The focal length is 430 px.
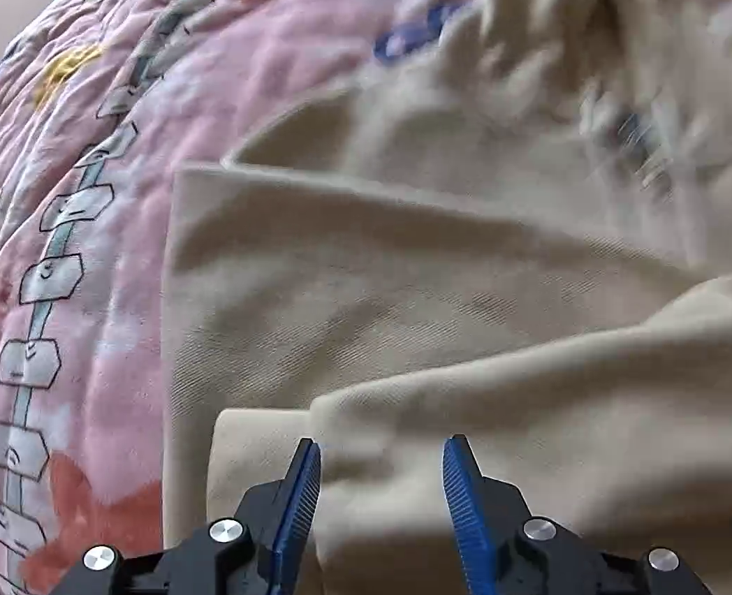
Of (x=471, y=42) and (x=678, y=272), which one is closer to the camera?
(x=678, y=272)

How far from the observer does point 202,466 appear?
190 mm

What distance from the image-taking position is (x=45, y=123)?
0.348 meters

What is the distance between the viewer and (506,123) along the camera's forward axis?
0.240 metres

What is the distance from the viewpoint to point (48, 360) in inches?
9.43

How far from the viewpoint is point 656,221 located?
0.663 feet

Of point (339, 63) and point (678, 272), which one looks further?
point (339, 63)

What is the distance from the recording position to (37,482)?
210mm

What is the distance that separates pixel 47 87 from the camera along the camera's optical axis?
0.378 metres

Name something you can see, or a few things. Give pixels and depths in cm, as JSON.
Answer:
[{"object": "pink patterned bedspread", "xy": [44, 179], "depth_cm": 31.0}, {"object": "large beige garment", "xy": [441, 269], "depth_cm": 21.1}]

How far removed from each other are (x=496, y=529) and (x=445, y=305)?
13.8cm

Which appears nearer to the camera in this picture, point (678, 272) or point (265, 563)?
point (265, 563)

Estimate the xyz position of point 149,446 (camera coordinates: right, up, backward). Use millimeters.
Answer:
(-120, -79, -205)

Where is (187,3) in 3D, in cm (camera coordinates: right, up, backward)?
(-19.5, 33.1, -36.5)

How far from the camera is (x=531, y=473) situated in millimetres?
140

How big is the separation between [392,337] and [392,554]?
3.99 inches

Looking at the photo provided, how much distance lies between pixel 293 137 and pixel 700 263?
254 mm

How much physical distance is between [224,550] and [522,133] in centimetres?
25.4
